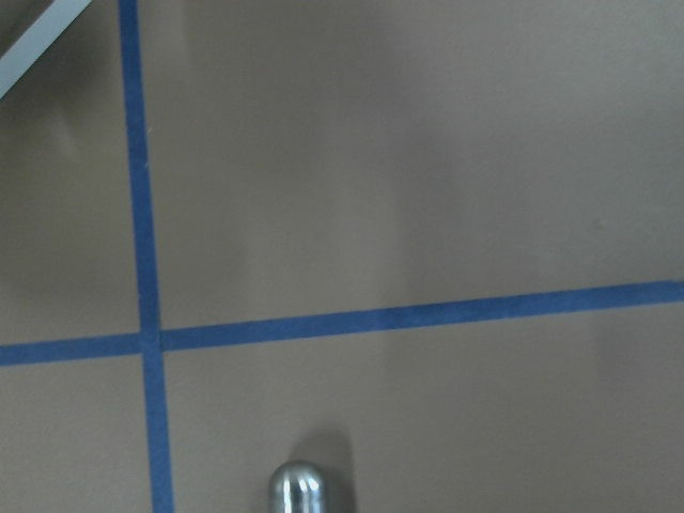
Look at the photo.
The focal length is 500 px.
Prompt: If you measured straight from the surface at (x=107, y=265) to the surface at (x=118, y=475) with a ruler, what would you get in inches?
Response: 3.7 in

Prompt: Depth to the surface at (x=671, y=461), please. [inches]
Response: 8.1 in

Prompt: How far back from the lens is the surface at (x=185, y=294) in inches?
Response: 9.0 in

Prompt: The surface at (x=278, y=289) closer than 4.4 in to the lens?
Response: no

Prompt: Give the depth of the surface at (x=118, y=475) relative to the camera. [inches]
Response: 8.7 in

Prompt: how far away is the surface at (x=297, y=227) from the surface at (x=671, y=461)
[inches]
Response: 7.4 in

